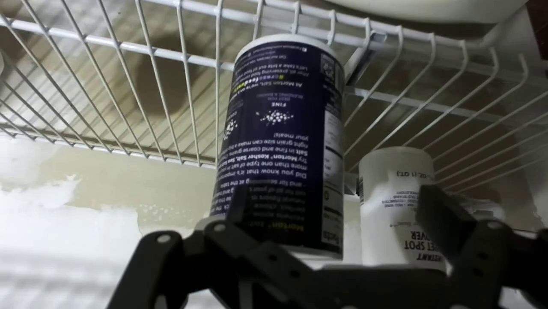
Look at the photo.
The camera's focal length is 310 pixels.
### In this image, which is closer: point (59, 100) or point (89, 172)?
point (59, 100)

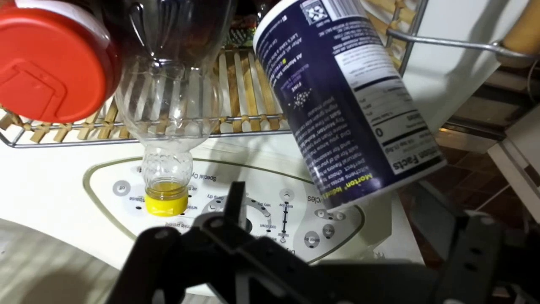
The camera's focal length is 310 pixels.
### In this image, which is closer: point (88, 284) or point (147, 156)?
point (147, 156)

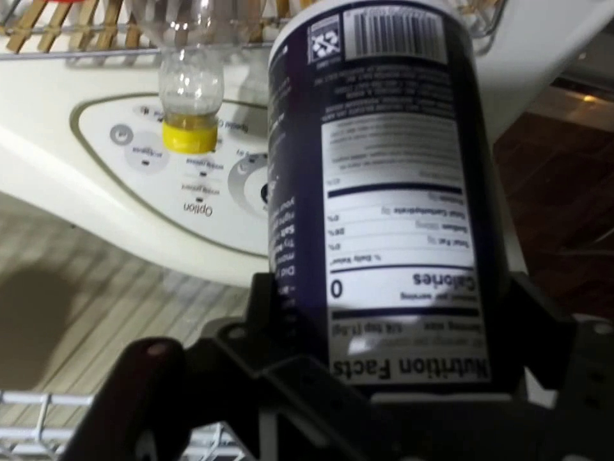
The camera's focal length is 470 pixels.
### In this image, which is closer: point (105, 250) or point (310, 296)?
point (310, 296)

